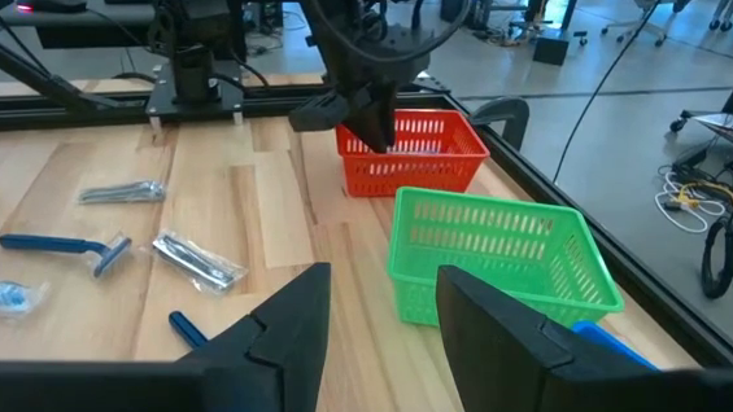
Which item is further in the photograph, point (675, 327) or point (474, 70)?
point (474, 70)

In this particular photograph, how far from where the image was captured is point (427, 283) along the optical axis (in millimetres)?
275

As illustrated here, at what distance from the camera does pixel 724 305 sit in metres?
1.512

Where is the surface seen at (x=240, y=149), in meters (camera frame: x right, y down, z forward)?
(-0.155, -0.069, 0.515)

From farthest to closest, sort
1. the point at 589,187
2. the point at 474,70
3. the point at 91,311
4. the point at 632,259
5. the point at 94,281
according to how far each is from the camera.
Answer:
1. the point at 474,70
2. the point at 589,187
3. the point at 632,259
4. the point at 94,281
5. the point at 91,311

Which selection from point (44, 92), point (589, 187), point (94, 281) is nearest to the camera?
point (94, 281)

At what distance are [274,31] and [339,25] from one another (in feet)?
12.173

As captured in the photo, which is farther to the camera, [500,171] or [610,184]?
[610,184]

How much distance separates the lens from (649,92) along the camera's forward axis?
10.928 ft

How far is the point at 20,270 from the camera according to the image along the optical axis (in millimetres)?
329

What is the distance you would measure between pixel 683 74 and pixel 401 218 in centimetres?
455.2

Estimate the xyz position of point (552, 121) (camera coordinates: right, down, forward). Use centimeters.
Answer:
(120.2, -55.2, 276.7)

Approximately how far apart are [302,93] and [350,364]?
1.506 ft

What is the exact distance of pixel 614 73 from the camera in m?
3.665

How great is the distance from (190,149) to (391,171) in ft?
0.835

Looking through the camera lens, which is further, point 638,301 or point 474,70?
point 474,70

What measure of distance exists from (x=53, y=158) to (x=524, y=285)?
51.8 cm

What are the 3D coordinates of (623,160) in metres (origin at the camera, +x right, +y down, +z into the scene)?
(1.431, -0.257, 2.385)

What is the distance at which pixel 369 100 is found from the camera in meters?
0.419

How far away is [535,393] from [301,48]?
3770 millimetres

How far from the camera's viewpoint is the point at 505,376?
0.071 m

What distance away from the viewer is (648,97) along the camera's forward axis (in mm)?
3245

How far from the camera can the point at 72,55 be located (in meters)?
0.792
